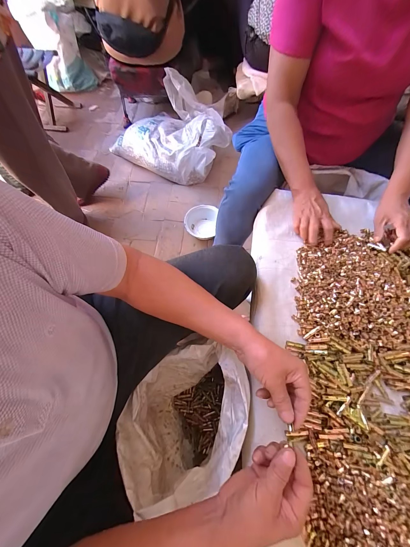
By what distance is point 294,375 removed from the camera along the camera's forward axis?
13.32 inches

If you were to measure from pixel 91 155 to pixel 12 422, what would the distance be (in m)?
1.360

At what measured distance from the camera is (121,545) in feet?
0.950

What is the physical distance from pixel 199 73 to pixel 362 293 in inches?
61.11

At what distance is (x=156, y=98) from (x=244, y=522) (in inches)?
66.53

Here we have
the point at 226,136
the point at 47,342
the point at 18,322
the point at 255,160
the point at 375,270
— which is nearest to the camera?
the point at 18,322

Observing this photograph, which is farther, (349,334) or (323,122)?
(323,122)

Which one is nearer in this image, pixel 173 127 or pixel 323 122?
pixel 323 122

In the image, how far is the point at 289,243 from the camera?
562 millimetres

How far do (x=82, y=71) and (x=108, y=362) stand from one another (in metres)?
1.723

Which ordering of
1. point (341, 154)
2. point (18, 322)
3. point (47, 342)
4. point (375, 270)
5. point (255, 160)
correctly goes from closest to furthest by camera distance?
1. point (18, 322)
2. point (47, 342)
3. point (375, 270)
4. point (255, 160)
5. point (341, 154)

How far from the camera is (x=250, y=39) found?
41.89 inches

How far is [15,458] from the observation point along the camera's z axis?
0.213 meters

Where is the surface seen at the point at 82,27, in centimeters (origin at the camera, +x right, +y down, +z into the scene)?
(-67.4, -134.5, 126.6)

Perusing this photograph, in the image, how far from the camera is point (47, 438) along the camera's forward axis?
9.82 inches

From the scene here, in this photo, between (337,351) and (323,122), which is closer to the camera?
(337,351)

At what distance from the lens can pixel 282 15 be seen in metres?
0.596

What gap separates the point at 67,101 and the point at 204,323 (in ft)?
5.577

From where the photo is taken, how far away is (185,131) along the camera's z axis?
102.0 cm

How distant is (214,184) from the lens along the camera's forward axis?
1158 millimetres

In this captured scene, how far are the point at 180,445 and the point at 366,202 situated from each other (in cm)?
86.4

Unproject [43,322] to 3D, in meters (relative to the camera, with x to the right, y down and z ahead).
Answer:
(-0.170, 0.052, 0.243)

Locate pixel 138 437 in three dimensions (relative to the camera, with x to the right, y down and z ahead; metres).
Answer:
(-0.140, 0.343, 0.485)
